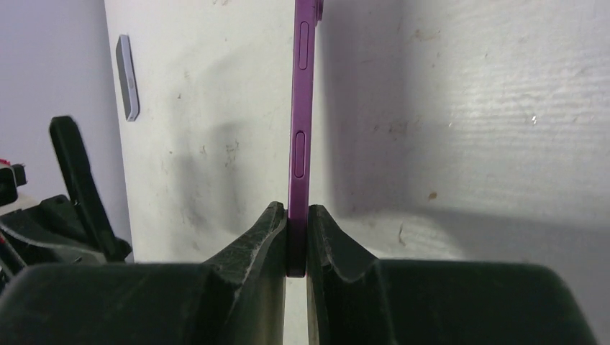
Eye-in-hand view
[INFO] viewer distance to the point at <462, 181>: 135 millimetres
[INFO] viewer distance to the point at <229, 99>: 293 millimetres
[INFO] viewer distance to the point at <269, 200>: 256 millimetres
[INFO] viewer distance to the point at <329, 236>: 99 millimetres
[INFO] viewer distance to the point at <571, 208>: 107 millimetres
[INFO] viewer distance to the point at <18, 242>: 290 millimetres
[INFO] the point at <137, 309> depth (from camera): 30 millimetres
